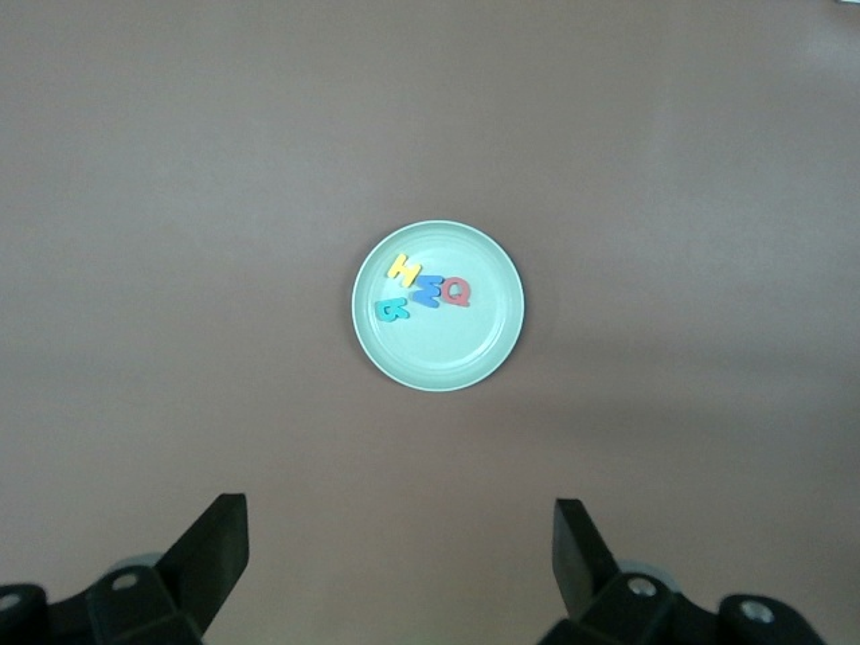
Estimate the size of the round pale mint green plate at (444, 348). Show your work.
True size ≈ 19.9 cm
Edge pixels: (352, 305), (523, 305)
Size in pixels = 523 - 352 = 171 px
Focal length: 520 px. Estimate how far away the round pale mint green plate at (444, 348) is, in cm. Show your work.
Distance = focal length × true size / size in pixels = 520 × 19.9 / 171 = 60.5 cm
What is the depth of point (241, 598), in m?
0.680
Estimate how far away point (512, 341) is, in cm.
61.0
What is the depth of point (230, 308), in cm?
63.4
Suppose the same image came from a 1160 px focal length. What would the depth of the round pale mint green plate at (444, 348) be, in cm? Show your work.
Distance = focal length × true size / size in pixels = 1160 × 19.9 / 171 = 135.0 cm
